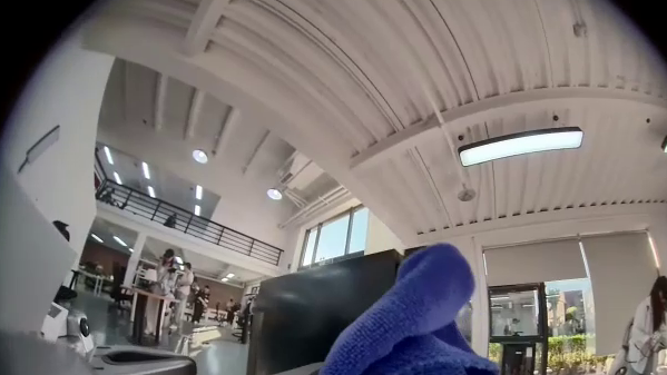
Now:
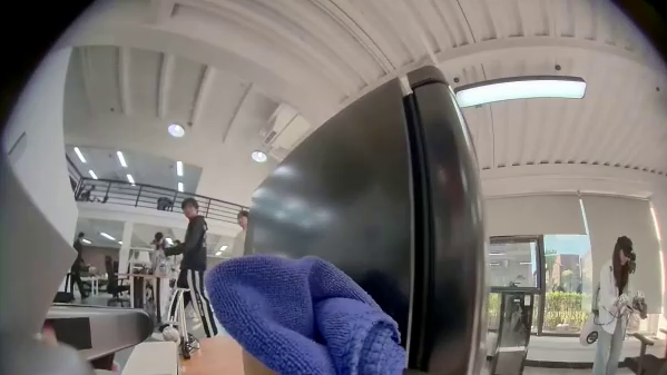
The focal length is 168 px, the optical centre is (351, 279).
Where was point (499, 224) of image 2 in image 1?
[500, 274]
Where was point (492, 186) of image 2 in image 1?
[493, 236]
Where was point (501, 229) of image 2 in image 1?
[503, 279]
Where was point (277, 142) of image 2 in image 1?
[293, 184]
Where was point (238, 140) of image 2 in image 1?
[257, 176]
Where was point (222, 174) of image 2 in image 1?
[238, 205]
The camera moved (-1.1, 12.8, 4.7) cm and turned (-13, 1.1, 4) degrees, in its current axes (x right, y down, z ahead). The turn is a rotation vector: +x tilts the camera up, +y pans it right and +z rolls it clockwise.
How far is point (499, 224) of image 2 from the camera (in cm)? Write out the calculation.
In image 1: (500, 274)
Lens distortion: too large to triangulate
Estimated depth ≈ 214.6 cm
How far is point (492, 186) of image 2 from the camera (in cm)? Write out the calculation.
In image 1: (493, 236)
Lens distortion: too large to triangulate
Estimated depth ≈ 205.7 cm
